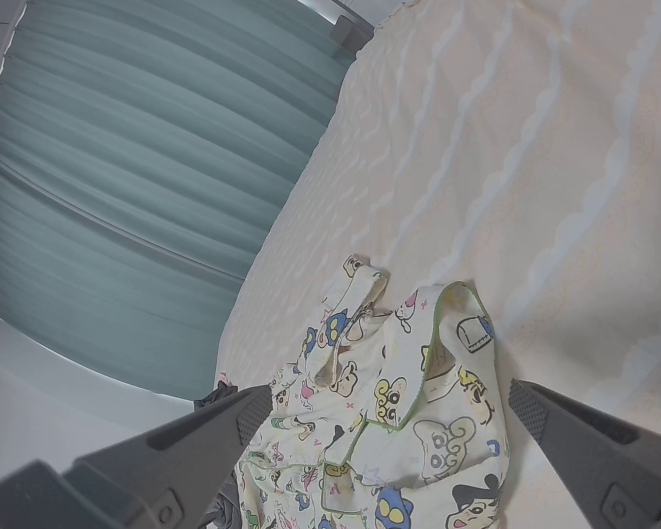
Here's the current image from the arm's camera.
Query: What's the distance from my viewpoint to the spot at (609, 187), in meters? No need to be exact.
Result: 0.08 meters
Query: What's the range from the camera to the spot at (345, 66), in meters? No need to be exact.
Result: 1.28 meters
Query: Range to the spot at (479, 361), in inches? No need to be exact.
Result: 5 inches
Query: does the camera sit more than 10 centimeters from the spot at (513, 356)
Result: Yes
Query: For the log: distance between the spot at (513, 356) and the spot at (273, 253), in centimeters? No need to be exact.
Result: 93 centimeters
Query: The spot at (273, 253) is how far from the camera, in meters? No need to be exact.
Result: 0.99 meters
